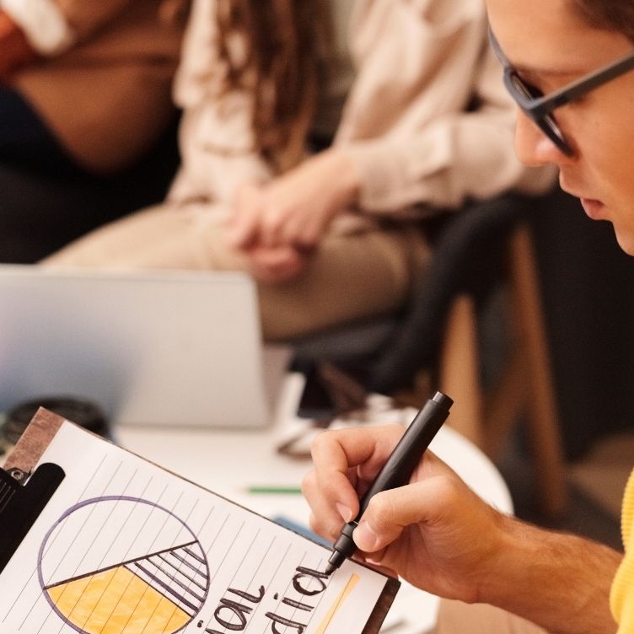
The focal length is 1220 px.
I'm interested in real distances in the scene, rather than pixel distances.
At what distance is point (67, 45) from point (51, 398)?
3.29ft

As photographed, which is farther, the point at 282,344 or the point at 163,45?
the point at 163,45

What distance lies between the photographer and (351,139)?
1.99m

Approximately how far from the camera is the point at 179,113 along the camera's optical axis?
7.93 feet

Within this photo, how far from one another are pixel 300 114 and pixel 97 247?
404 millimetres

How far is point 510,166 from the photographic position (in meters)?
1.88

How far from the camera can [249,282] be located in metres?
1.34

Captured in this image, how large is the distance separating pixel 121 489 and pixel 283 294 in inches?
36.6

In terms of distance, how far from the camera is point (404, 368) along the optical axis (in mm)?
1846

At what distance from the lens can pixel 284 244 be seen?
1.85 m

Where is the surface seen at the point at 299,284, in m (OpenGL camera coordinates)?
(-0.03, 0.05, -1.87)

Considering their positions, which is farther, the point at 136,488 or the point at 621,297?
the point at 621,297

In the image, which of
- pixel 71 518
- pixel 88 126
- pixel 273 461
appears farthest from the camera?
pixel 88 126

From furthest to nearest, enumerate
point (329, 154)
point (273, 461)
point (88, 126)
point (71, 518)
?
point (88, 126) > point (329, 154) > point (273, 461) > point (71, 518)

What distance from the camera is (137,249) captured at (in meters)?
1.94

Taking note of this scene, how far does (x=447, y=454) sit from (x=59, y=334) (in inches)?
18.5

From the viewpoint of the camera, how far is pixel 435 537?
3.18 feet

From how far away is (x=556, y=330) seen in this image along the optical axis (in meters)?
2.41

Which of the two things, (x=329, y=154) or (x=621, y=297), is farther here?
(x=621, y=297)

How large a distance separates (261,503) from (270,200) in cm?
68

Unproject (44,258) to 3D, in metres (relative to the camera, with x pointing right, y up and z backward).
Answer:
(-0.51, 0.11, -2.30)

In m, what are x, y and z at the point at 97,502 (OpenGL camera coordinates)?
(-0.17, -0.14, -0.95)

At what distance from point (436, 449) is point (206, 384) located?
278 millimetres
